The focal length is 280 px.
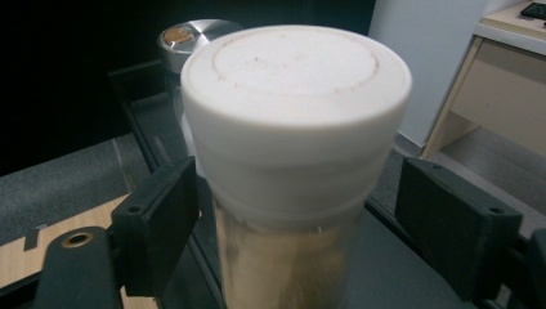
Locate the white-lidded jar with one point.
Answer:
[292,148]

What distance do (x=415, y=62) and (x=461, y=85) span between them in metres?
0.268

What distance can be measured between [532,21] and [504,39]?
116mm

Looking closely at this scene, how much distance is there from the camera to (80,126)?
1313 mm

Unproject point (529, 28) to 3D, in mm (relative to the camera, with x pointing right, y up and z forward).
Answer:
(1029, 501, 1116)

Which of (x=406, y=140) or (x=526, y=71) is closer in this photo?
(x=526, y=71)

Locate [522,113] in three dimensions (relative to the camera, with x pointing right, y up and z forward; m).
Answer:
(1.138, 0.184, 1.267)

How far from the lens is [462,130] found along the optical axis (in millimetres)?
1754

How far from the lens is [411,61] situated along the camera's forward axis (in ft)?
5.157

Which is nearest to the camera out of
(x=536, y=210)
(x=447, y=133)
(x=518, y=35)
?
(x=518, y=35)

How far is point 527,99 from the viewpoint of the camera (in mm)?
1233

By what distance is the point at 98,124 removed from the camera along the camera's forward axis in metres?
1.356

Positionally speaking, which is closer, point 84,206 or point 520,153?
point 84,206

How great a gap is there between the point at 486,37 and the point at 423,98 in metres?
0.404

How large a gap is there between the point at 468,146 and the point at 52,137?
226.1cm

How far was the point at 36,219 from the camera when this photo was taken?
1244 mm

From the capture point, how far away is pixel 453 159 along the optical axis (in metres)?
1.634

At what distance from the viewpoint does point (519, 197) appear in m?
1.419
